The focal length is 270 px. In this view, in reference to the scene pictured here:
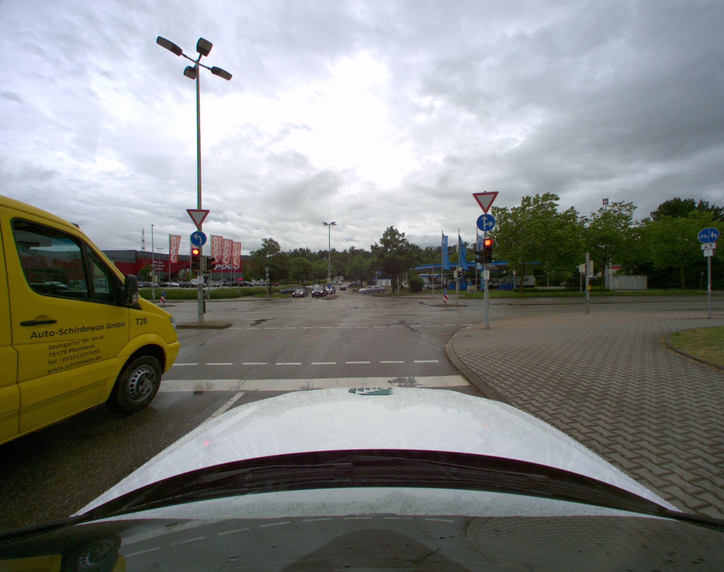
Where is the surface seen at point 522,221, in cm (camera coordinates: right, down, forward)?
(1830, -737, 3195)

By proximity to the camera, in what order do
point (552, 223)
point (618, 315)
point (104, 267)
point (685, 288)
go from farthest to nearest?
1. point (685, 288)
2. point (552, 223)
3. point (618, 315)
4. point (104, 267)

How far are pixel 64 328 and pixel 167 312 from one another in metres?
1.40

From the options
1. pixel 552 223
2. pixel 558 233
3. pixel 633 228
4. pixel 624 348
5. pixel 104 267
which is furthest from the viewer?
pixel 633 228

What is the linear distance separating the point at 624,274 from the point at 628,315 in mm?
52904

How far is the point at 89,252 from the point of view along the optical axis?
2.78 m

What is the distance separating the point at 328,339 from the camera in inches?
309

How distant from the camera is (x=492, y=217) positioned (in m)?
9.10

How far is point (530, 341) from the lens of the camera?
667 centimetres

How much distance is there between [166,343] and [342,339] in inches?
182

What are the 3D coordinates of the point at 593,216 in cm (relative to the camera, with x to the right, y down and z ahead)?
(3121, -931, 3742)

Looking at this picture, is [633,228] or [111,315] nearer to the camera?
[111,315]

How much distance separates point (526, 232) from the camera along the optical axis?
32.2 m

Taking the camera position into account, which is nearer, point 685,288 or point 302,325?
point 302,325

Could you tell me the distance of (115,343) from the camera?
9.86 ft

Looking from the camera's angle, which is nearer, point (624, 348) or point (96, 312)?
point (96, 312)

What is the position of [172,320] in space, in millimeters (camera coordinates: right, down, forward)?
(-2923, 538, 4078)

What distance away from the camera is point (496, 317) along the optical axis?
12904 millimetres

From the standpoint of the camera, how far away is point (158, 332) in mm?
3699

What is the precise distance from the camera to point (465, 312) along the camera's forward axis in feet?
50.5

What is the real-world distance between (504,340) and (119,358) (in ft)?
24.5

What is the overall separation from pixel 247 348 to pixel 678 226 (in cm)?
5464

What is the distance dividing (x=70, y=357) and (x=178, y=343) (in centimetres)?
161
